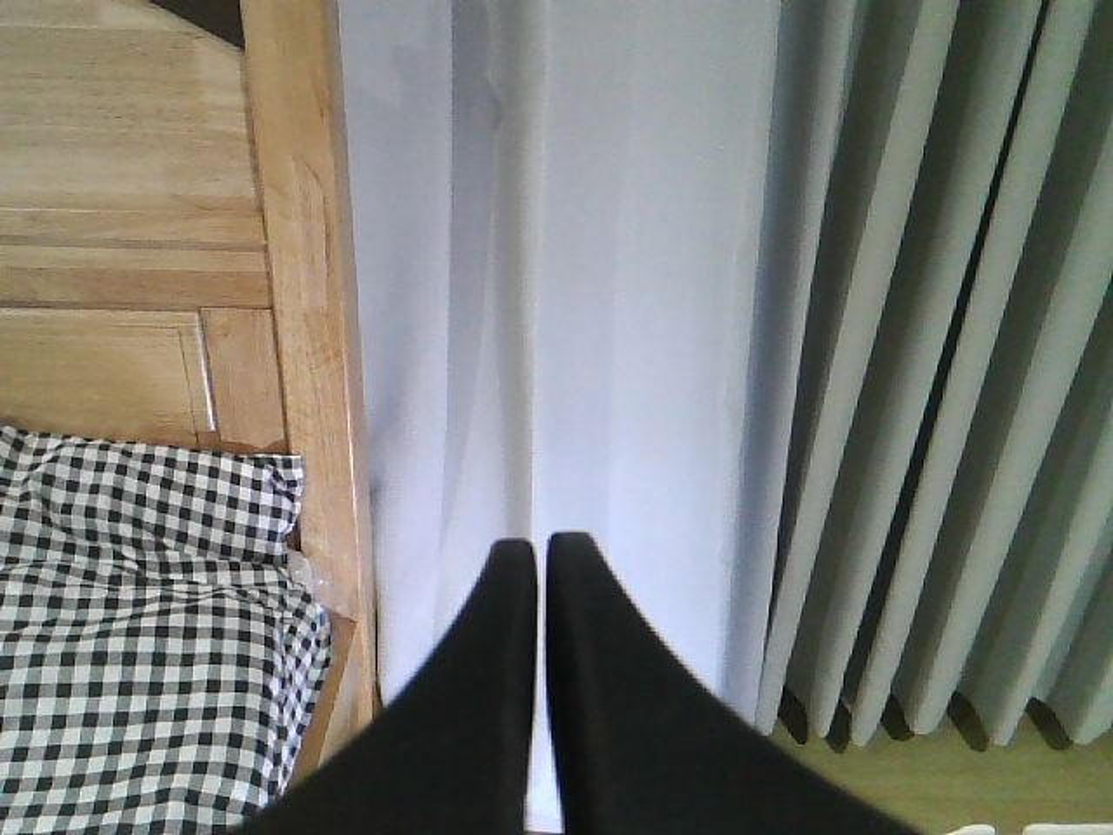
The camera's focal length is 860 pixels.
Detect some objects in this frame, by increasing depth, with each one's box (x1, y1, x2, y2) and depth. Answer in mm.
- black white checkered bedding: [0, 424, 329, 835]; 641 mm
- wooden bed frame: [0, 0, 376, 774]; 738 mm
- white sheer curtain: [341, 0, 1113, 743]; 951 mm

